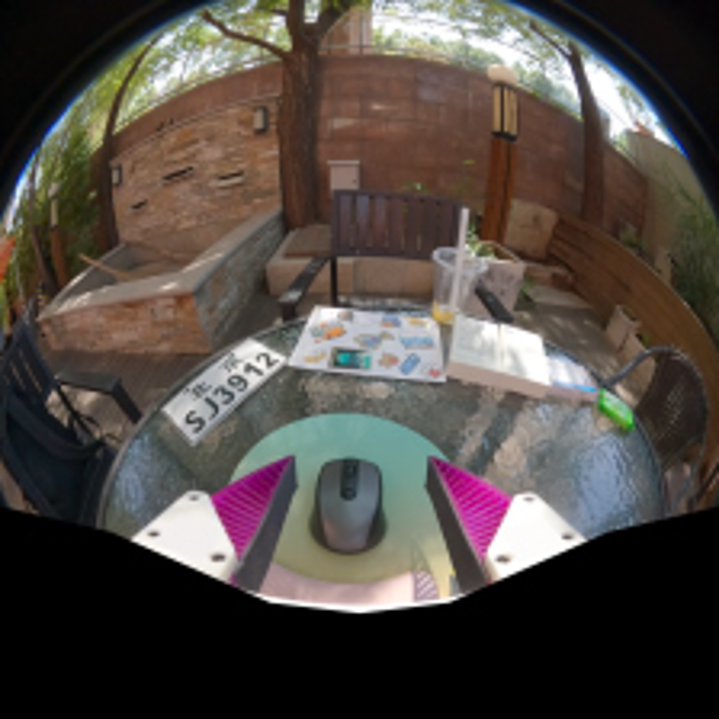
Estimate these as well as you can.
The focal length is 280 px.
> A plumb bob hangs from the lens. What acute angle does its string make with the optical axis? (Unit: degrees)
49
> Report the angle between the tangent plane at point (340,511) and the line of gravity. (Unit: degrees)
83
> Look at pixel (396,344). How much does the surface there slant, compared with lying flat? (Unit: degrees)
1
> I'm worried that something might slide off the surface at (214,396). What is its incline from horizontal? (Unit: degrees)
0
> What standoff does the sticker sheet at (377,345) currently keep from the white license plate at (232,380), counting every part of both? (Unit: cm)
0.9
